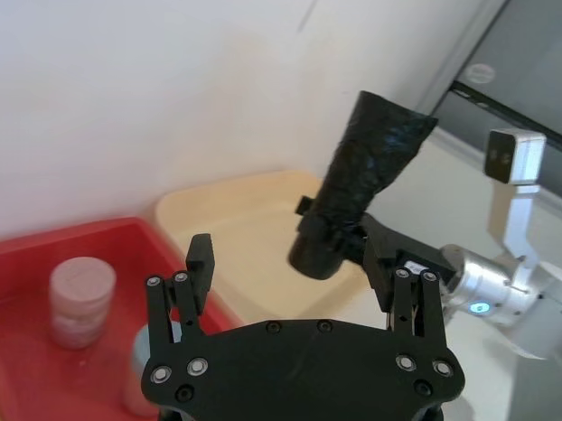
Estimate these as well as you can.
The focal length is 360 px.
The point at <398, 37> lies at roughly 29.1 inches from the camera.
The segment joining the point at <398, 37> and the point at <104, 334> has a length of 29.5 inches.
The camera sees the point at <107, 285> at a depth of 12.8 inches.
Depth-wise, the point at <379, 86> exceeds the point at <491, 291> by 20.4 inches.
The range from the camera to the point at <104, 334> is 14.7 inches.
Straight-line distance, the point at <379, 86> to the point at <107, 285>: 28.8 inches.
